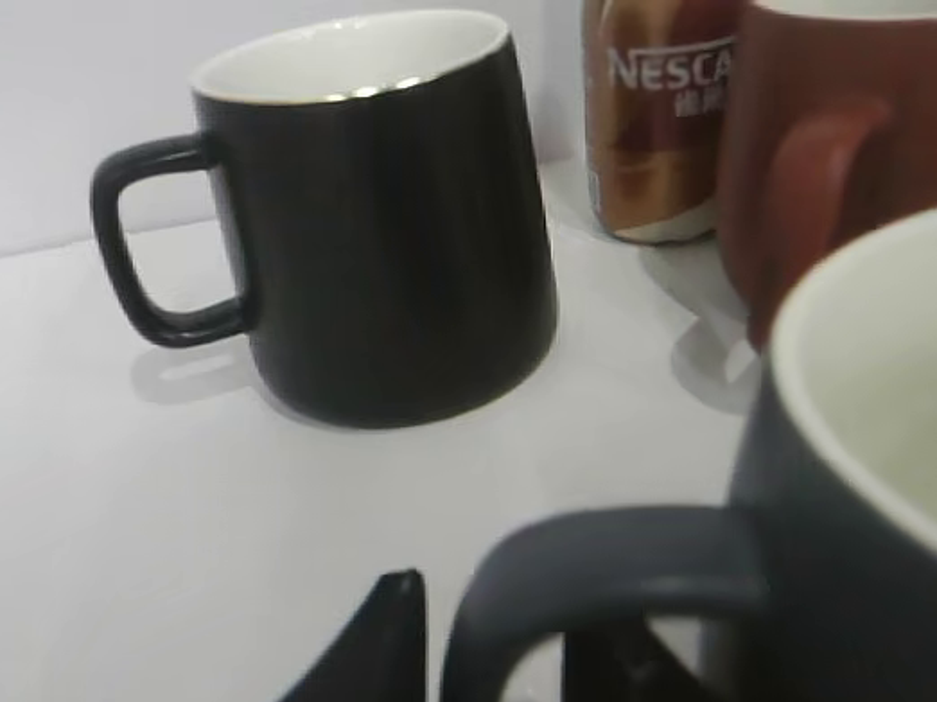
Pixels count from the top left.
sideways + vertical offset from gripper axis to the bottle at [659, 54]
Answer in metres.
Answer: 0.052 m to the right, 0.077 m up.
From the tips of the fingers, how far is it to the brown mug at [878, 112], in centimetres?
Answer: 14.6 cm.
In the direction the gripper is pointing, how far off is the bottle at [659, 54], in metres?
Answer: 0.188 m.
